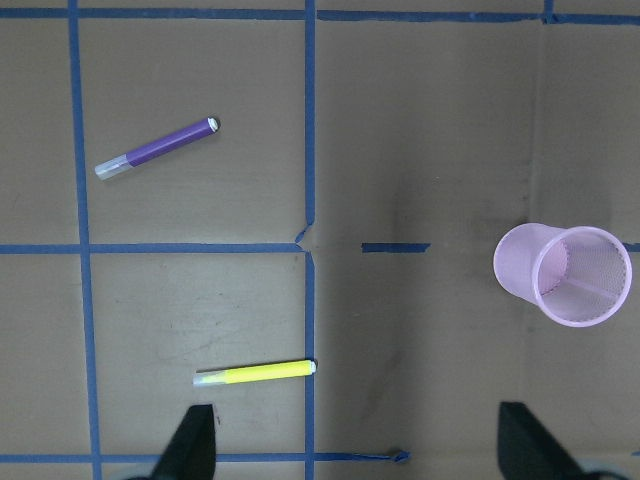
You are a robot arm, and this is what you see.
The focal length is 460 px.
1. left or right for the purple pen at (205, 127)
Left.
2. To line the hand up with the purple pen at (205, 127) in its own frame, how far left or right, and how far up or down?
0.132 m to the left, then 0.140 m up.
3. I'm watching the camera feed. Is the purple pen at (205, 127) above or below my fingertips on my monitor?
Above.
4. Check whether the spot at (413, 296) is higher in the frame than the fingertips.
Yes.
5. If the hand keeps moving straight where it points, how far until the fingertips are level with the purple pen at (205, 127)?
0.326 m.
